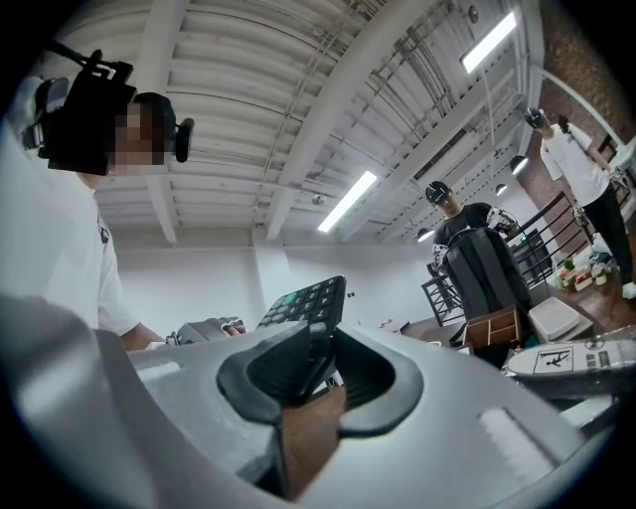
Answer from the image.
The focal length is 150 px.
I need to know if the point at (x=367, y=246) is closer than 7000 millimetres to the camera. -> Yes
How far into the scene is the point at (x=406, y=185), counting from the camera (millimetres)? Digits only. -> 3059
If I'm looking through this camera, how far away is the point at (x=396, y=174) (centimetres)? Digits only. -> 250.4
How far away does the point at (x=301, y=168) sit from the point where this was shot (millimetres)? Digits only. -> 1612
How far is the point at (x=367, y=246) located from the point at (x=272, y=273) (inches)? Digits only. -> 116.5
